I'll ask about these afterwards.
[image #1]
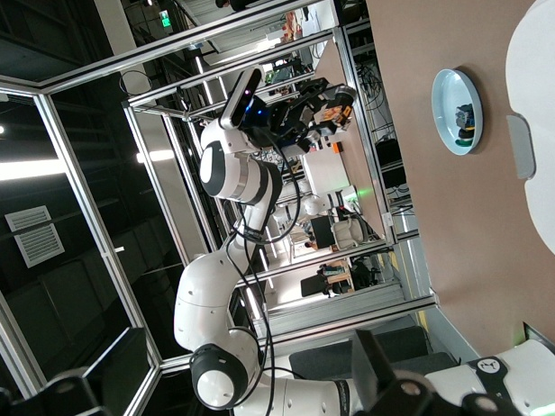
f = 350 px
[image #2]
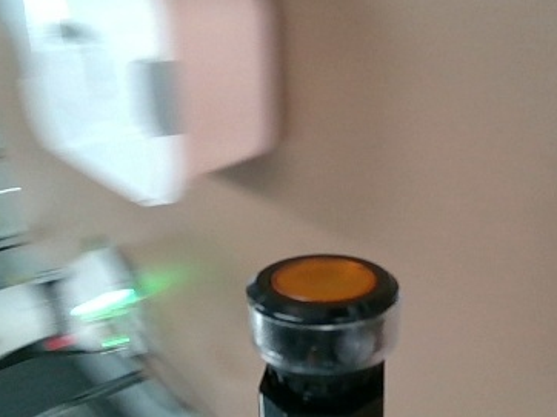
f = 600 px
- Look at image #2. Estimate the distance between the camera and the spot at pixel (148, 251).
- Roughly 1.065 meters.
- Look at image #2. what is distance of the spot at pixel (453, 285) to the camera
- Roughly 0.530 meters.
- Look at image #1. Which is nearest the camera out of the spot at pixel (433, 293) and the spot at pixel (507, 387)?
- The spot at pixel (507, 387).
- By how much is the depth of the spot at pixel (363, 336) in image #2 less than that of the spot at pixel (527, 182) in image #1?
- 0.216 meters.
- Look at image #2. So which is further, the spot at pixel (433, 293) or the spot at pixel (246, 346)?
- The spot at pixel (246, 346).
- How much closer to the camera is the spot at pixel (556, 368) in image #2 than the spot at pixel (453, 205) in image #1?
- 0.456 meters.
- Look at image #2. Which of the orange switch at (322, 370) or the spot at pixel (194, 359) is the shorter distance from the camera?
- The orange switch at (322, 370).
